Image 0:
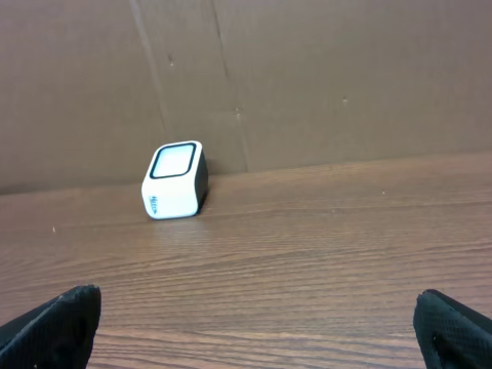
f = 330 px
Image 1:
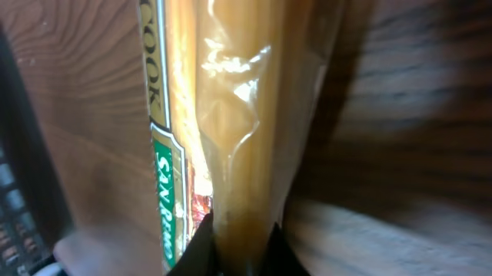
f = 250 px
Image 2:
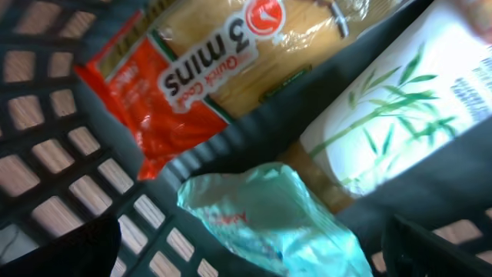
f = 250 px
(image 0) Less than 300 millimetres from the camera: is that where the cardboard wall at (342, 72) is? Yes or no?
No

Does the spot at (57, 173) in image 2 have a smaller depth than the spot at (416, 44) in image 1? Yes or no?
No

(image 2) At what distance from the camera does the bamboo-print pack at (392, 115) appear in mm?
122 millimetres

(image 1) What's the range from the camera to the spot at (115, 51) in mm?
160 millimetres

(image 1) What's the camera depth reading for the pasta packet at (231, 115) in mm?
61 millimetres

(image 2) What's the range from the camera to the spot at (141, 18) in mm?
131 millimetres

